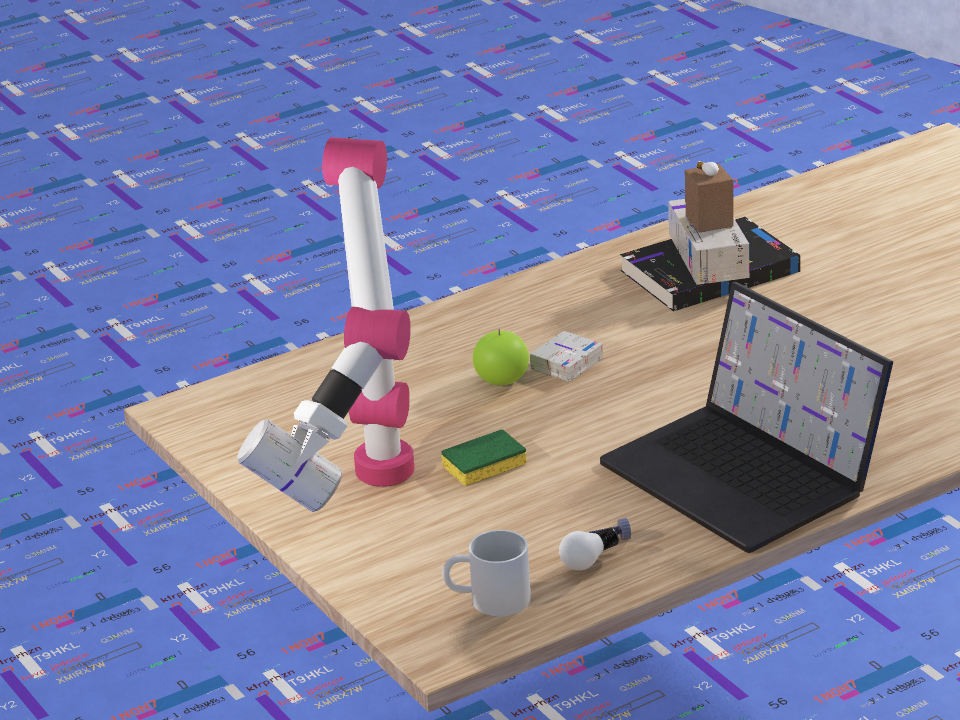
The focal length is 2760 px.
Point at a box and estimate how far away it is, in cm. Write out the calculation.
Position in the image: (566, 356)
Endpoints: (539, 347), (592, 365)
Apparent size = √((592 - 539)² + (365 - 347)²) = 56 px
True size ≈ 8.4 cm
Distance = focal length · true size / apparent size = 2760 · 8.4 / 56 = 414.0 cm
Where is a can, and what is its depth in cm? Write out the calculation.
Position in the image: (282, 470)
Endpoints: (247, 437), (332, 494)
Apparent size = √((332 - 247)² + (494 - 437)²) = 102 px
True size ≈ 13.0 cm
Distance = focal length · true size / apparent size = 2760 · 13.0 / 102 = 351.8 cm
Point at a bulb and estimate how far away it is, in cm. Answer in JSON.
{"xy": [585, 547], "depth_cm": 363.7}
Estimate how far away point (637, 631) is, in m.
5.09
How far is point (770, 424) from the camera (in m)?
3.90
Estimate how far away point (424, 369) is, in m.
4.15
